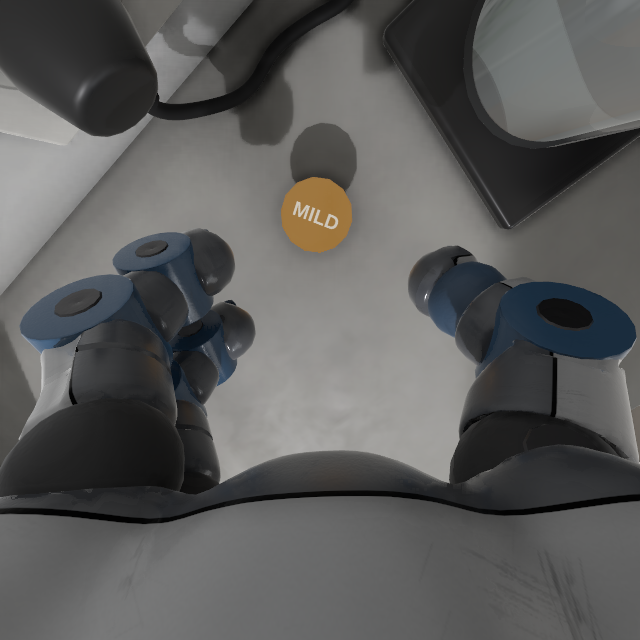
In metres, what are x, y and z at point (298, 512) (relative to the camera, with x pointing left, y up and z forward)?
(0.002, -0.019, 0.032)

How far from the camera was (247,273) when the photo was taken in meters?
0.202

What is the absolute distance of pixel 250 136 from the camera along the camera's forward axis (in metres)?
0.175

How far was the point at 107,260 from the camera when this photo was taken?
202 millimetres

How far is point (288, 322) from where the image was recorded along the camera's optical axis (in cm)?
21.2

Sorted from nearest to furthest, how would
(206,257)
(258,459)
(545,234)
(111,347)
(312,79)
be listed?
(111,347) → (206,257) → (312,79) → (545,234) → (258,459)

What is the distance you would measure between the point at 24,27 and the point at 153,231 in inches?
5.13

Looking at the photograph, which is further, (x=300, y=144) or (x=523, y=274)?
(x=523, y=274)

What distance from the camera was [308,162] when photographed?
0.587 ft

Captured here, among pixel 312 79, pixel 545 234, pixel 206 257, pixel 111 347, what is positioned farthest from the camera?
pixel 545 234

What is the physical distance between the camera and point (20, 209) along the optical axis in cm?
15.7

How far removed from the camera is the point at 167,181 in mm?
184

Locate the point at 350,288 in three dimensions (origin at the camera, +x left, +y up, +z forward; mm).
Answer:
(-19, 20, 203)

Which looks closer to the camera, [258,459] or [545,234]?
[545,234]

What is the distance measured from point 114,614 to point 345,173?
0.190m

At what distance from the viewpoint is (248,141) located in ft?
0.578

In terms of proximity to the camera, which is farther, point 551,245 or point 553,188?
point 551,245

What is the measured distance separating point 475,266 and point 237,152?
14.8 centimetres

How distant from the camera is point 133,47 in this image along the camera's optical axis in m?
0.081

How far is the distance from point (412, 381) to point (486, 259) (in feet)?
0.306

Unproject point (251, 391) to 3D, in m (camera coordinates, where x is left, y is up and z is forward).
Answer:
(0.050, -0.052, 0.231)

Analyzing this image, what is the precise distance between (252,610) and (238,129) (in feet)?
0.656

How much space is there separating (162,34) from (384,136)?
11.0 cm
